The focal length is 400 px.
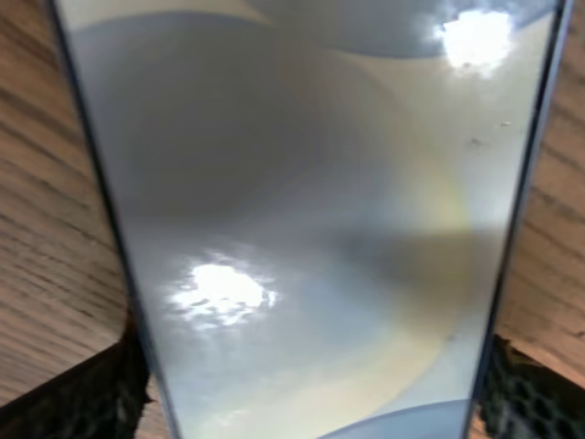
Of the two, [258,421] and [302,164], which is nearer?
[302,164]

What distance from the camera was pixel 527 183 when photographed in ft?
0.26

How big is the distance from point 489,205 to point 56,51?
0.276ft

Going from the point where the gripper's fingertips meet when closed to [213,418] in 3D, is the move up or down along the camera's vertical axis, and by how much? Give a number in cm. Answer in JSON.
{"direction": "down", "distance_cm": 1.7}

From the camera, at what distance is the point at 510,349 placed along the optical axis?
0.275ft

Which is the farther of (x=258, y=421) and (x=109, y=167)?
(x=258, y=421)

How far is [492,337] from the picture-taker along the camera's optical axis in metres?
0.09

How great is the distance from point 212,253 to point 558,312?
85 millimetres

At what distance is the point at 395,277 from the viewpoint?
8.4cm

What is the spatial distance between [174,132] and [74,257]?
39 millimetres

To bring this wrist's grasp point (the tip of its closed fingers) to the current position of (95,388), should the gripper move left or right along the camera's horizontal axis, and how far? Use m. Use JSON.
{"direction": "left", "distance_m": 0.043}

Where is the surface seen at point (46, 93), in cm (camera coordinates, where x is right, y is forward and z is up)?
(-4.3, 7.2, 2.2)

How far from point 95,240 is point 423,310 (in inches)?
2.86

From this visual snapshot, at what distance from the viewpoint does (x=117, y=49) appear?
0.07m

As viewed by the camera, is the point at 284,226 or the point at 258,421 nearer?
the point at 284,226

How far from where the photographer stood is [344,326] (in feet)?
0.29

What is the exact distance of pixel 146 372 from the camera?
9.8 cm

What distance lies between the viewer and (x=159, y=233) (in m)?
0.08

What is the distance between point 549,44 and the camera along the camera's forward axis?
0.07 m

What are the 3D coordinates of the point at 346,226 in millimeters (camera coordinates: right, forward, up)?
(11, 78, -1)

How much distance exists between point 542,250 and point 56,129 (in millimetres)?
104

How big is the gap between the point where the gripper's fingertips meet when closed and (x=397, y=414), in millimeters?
28

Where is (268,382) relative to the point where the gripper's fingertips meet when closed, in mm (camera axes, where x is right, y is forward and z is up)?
(-11, 2, -6)

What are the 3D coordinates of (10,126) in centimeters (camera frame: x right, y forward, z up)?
(-5.1, 7.5, 1.7)
